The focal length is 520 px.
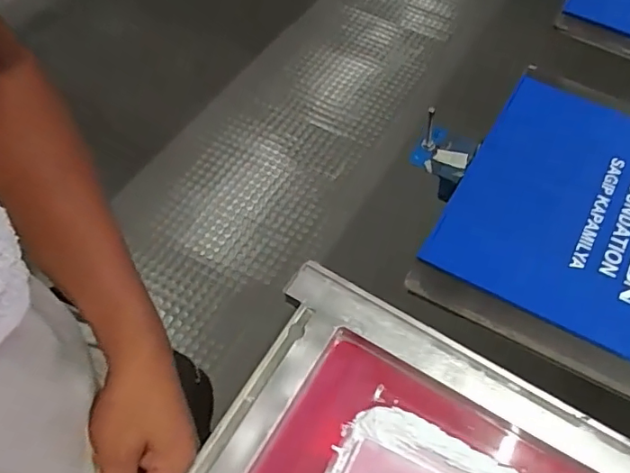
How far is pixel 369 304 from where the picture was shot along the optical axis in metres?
0.467

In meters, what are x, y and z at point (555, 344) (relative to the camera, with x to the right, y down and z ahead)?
(0.253, 0.114, 0.510)

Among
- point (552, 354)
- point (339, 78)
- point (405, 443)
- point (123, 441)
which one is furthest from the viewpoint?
point (339, 78)

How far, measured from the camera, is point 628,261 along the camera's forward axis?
546 millimetres

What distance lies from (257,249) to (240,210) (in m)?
0.133

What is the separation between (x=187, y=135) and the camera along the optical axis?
177.9cm

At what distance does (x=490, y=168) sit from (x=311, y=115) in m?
1.226

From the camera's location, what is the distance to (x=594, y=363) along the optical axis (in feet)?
1.620

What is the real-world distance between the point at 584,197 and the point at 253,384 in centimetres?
44.8

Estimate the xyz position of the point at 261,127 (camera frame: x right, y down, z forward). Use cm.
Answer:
(-15.9, -35.5, 179.7)

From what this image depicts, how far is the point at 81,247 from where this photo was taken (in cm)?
41.5

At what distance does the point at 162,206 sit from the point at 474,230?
1217 mm

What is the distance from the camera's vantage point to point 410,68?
6.345ft

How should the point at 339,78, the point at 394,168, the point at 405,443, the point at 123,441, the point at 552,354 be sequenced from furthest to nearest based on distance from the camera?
the point at 339,78, the point at 394,168, the point at 552,354, the point at 405,443, the point at 123,441

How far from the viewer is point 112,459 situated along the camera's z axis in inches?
15.08

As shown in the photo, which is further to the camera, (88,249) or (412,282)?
(412,282)

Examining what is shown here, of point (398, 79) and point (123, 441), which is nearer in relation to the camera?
point (123, 441)

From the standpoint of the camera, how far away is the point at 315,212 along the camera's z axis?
1619 mm

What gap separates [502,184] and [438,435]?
33.7cm

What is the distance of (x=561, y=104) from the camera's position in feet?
2.225

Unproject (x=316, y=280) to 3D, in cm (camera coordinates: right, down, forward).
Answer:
(0.4, 4.0, 47.6)

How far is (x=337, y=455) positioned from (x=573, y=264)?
0.339 m

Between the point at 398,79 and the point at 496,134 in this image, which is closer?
the point at 496,134
